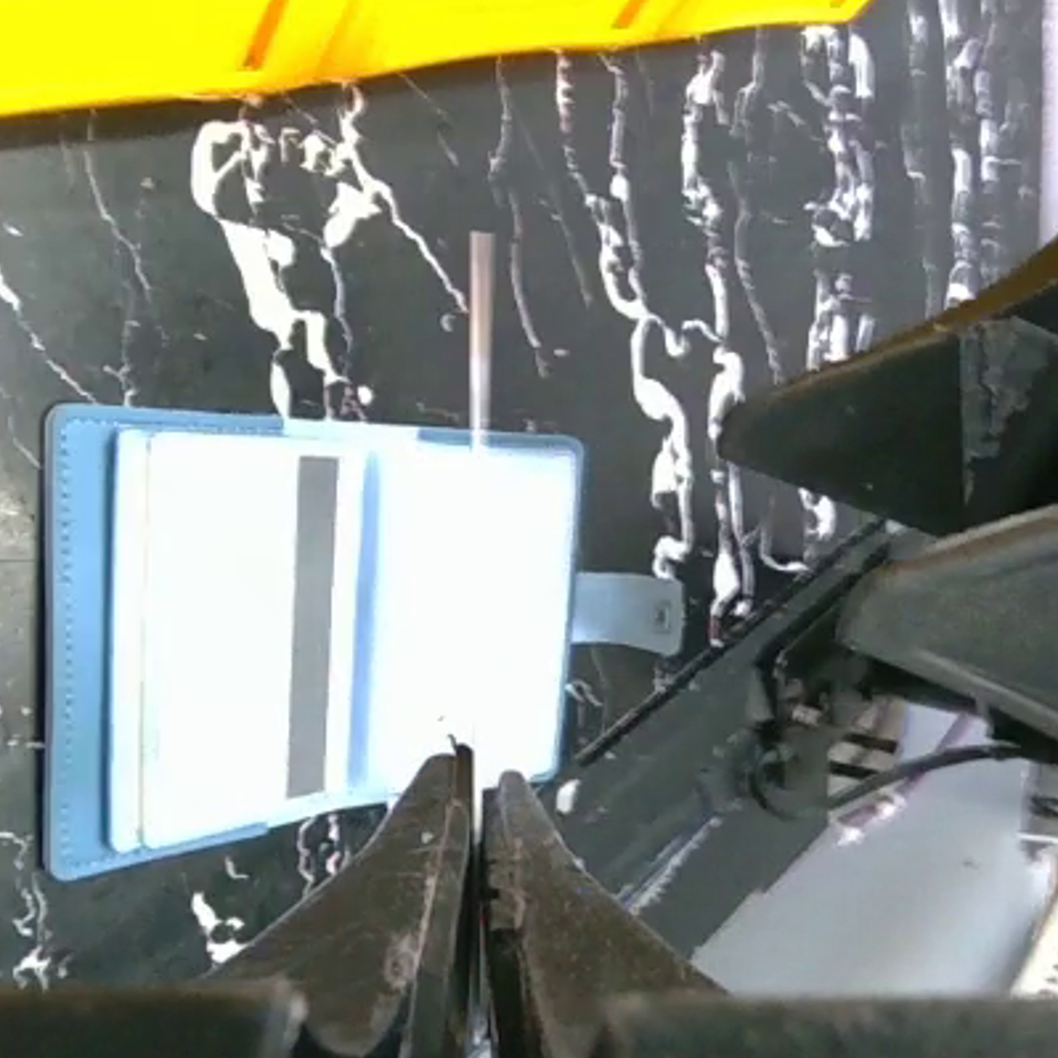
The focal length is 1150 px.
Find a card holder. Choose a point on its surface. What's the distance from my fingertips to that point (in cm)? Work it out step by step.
Where the fingertips would meet: at (472, 766), depth ≈ 14.9 cm
Card holder: at (311, 589), depth ≈ 28.1 cm
Forward = object depth - fingertip depth = 28.1 - 14.9 = 13.2 cm
Right of the fingertips ≈ -4.2 cm
Down from the fingertips ≈ -2.7 cm
Distance = √(forward² + right² + down²) = √(13.2² + (-4.2)² + (-2.7)²) = 14.1 cm
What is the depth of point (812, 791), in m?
0.528
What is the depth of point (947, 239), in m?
0.549
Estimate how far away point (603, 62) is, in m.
0.344
